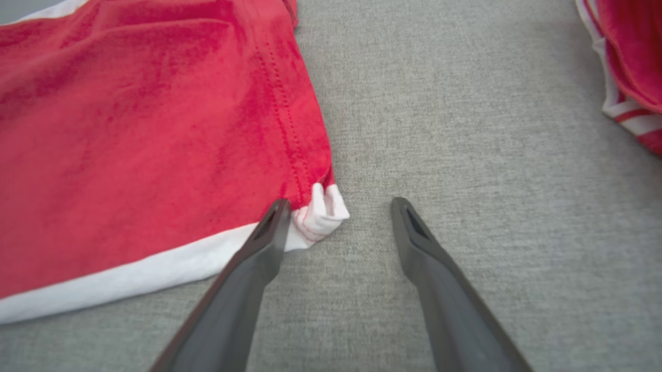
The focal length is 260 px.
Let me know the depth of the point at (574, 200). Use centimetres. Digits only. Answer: 9.2
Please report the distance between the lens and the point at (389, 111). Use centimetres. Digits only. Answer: 12.1
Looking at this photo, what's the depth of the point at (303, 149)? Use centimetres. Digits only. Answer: 10.7
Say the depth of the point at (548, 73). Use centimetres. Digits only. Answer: 12.1
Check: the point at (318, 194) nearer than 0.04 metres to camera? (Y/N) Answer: N
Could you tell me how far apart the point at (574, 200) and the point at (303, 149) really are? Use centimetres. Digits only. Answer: 10.5
